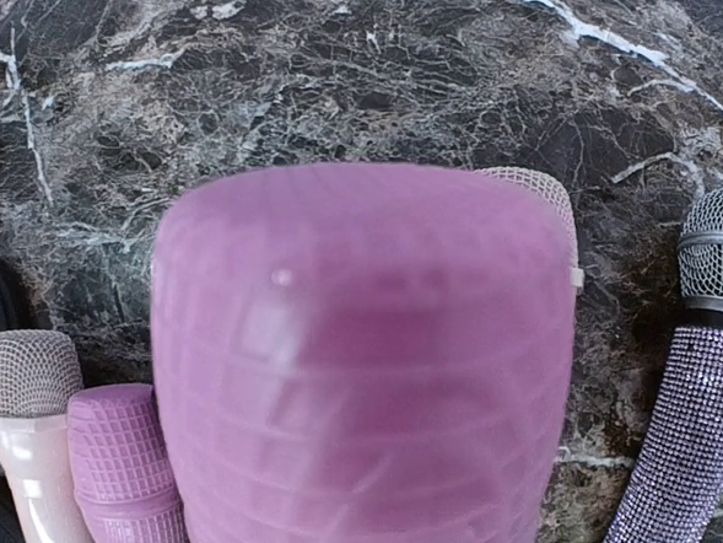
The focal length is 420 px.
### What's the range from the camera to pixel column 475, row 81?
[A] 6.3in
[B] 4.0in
A

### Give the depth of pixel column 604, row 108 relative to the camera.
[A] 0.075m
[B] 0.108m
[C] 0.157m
C

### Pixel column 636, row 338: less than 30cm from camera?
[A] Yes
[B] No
A

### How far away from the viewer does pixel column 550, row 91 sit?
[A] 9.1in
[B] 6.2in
B

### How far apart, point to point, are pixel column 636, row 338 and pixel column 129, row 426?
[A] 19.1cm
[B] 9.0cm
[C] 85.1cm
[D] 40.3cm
A

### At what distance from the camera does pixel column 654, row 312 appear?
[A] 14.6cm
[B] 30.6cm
A

